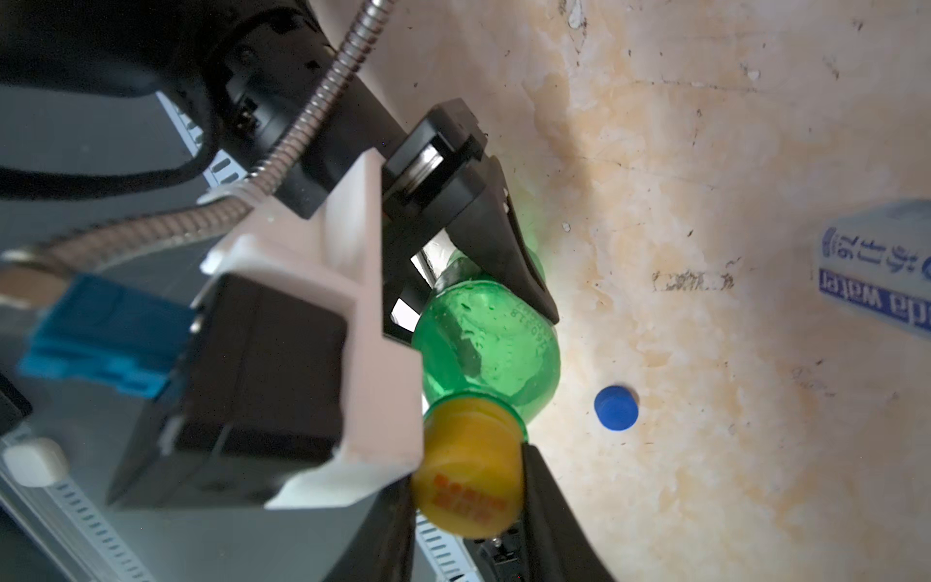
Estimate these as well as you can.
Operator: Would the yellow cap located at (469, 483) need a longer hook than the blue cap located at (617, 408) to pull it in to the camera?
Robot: No.
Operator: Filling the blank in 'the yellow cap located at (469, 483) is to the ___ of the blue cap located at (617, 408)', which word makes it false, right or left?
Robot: Right.
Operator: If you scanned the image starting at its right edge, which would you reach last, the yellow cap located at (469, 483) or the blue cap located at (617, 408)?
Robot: The yellow cap.
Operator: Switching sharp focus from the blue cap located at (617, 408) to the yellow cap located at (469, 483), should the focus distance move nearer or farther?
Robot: Nearer.
